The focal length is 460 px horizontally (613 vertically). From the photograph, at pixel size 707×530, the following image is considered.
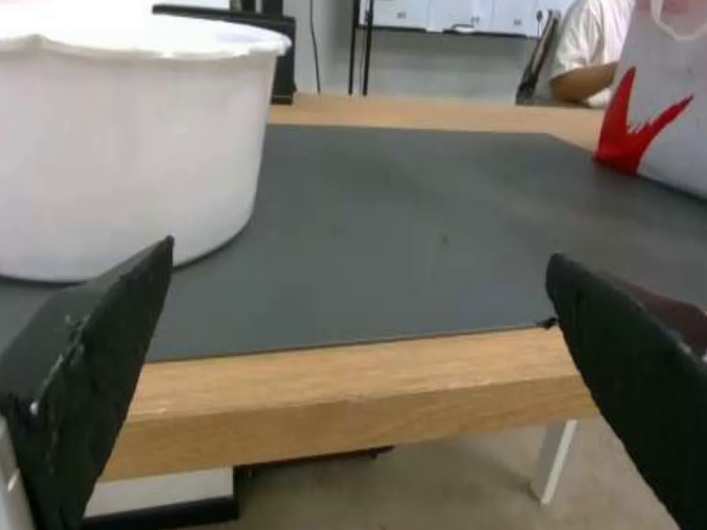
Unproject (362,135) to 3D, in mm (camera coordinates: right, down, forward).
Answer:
(11, -125, 589)

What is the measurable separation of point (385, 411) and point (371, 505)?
3.522 ft

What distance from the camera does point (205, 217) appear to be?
277mm

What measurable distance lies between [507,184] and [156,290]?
1.418ft

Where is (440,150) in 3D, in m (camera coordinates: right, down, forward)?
(0.105, -0.105, 0.566)

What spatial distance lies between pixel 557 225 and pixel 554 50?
199.0cm

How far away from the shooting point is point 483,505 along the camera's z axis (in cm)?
125.8

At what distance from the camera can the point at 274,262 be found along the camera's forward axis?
299 mm

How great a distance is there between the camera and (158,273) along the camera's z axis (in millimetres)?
117

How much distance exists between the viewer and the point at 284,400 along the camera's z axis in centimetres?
20.9

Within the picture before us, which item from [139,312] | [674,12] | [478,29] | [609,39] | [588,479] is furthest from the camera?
[478,29]

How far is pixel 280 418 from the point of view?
0.683 ft

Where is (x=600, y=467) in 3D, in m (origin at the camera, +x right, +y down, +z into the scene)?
(0.742, 0.459, 1.420)

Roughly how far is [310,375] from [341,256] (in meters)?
0.105

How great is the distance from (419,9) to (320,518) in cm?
245.1

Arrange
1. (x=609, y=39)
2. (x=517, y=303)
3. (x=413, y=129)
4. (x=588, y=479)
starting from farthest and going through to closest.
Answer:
(x=609, y=39) → (x=588, y=479) → (x=413, y=129) → (x=517, y=303)

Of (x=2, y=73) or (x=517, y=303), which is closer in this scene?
(x=2, y=73)

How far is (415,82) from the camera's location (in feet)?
10.474

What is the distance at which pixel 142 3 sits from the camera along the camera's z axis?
0.716 m

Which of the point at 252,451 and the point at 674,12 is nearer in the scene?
the point at 252,451

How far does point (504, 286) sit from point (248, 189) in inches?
7.03

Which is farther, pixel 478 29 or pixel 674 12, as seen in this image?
pixel 478 29

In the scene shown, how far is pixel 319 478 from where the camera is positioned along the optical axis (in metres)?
1.248
